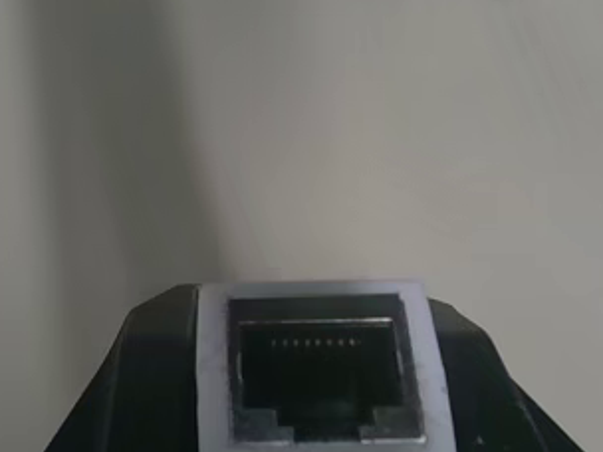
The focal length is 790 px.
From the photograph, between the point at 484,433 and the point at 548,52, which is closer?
the point at 484,433

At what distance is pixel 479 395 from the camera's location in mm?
72

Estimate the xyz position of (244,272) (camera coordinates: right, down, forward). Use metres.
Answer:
(-0.008, 0.007, 0.109)

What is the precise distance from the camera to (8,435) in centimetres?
9.4

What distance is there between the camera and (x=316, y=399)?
6.8 centimetres

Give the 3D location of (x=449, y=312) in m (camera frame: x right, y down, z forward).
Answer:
(0.015, 0.009, 0.082)

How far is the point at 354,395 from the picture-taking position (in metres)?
0.070

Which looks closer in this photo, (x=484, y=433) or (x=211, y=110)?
(x=484, y=433)

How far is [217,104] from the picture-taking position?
0.122 m

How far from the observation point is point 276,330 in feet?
0.237

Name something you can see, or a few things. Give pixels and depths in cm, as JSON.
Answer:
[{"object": "white coupler", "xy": [326, 395], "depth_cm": 6.9}]

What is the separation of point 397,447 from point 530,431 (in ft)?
0.041

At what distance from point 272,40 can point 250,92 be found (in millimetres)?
11

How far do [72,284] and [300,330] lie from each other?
4.5 centimetres

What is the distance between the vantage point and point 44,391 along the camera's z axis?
0.097 meters

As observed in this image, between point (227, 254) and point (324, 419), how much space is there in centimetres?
4.7

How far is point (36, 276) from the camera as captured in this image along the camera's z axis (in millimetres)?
105
